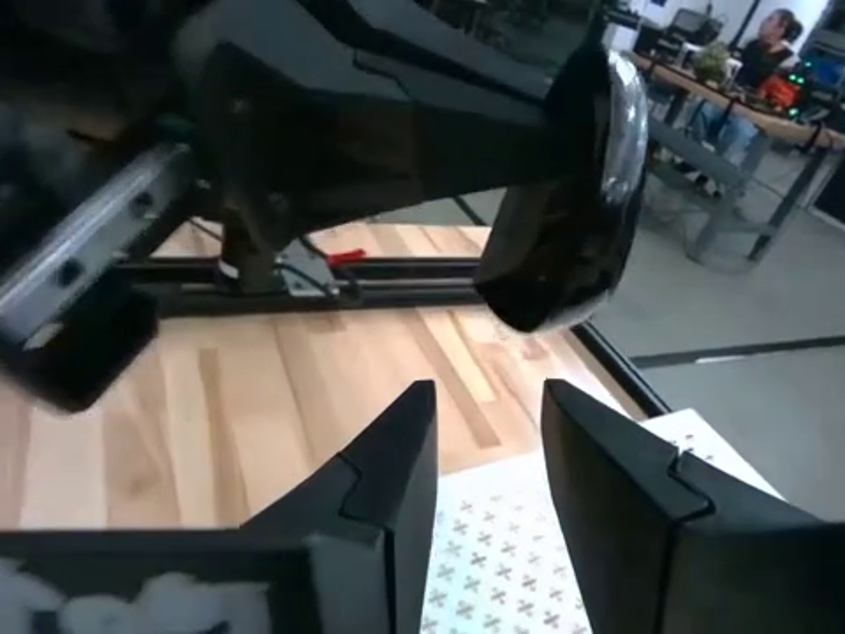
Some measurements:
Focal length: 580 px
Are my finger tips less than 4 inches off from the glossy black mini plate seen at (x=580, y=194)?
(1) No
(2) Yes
(2)
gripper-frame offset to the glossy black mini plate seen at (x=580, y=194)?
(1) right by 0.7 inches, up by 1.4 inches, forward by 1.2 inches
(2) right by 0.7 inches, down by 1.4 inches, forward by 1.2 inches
(1)
